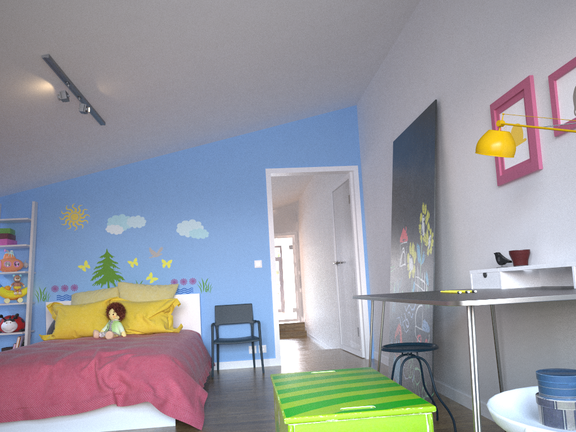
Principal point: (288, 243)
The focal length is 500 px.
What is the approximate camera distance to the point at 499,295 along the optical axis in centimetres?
153

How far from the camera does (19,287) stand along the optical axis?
4.93 metres

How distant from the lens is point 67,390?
3011 millimetres

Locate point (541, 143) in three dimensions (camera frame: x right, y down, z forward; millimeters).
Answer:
(1146, -453, 2248)

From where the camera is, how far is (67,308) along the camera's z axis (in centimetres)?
457

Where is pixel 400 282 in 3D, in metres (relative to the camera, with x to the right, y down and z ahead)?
(0.88, 0.30, 3.90)

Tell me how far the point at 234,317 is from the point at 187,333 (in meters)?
0.63

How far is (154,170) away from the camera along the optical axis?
5.37 m

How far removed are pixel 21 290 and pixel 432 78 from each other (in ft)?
14.0

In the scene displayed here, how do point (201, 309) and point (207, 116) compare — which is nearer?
point (207, 116)

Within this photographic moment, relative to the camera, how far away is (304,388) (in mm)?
1938

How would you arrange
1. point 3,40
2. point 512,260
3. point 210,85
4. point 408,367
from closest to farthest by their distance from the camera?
point 512,260, point 3,40, point 408,367, point 210,85

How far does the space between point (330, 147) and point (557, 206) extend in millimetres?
3591

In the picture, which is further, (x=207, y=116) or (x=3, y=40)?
(x=207, y=116)

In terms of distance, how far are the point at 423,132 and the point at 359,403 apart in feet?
7.89

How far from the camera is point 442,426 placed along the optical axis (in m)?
2.77

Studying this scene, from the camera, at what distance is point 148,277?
17.2 feet

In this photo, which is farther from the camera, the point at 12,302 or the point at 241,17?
the point at 12,302

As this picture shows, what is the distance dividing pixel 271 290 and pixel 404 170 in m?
2.09

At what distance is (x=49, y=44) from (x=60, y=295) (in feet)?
9.98

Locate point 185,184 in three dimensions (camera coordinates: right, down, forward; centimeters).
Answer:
(-111, -64, 538)

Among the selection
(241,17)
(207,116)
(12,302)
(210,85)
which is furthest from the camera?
(12,302)

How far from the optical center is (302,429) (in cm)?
153
